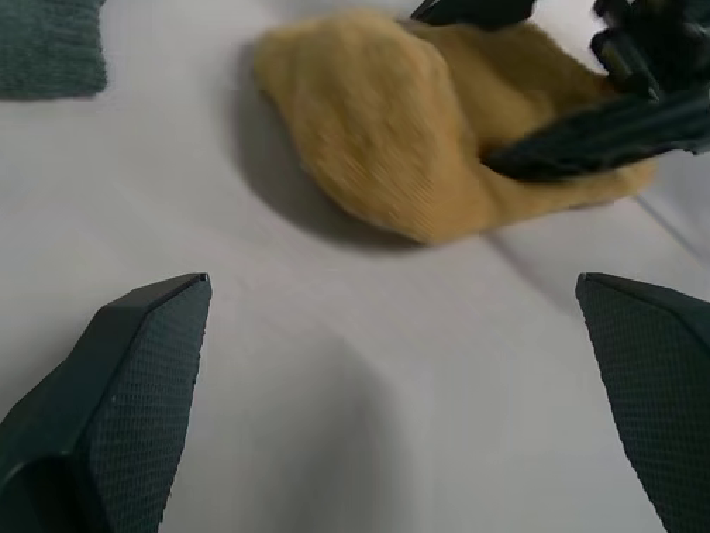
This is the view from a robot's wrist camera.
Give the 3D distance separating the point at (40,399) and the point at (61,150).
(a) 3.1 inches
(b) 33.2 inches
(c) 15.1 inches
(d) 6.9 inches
a
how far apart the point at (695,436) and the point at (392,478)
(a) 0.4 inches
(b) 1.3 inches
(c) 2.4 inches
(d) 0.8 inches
c
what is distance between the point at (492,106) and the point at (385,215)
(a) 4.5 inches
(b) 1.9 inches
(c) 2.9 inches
c
